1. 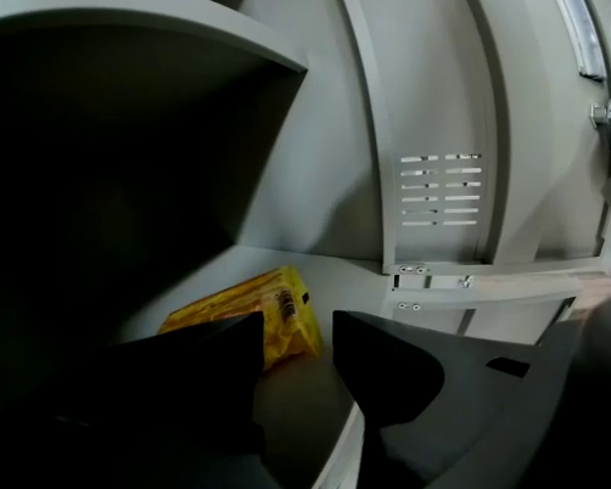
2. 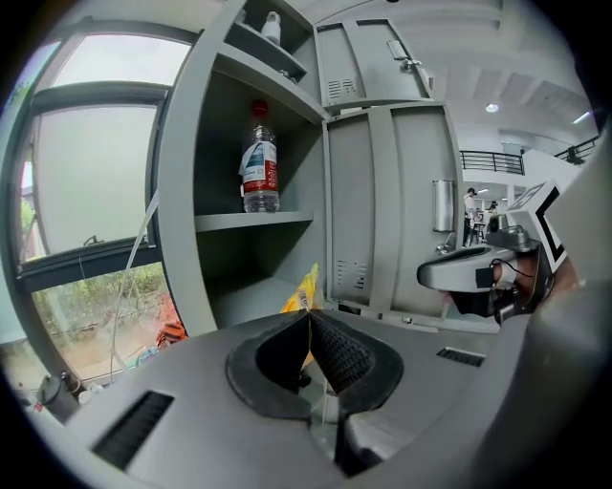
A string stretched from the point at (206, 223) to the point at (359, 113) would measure 33.8 centimetres.
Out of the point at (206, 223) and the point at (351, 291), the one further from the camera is the point at (351, 291).
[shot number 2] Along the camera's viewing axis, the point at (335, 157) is 28.5 centimetres out.
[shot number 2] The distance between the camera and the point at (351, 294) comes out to 31.3 centimetres.
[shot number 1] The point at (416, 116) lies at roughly 10.7 centimetres from the camera.
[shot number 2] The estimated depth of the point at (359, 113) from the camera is 22.3 centimetres.
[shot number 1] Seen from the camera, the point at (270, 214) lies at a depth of 22.6 centimetres.
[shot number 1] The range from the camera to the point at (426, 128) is 10.8 centimetres.
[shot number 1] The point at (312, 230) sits 20.8 centimetres from the camera.
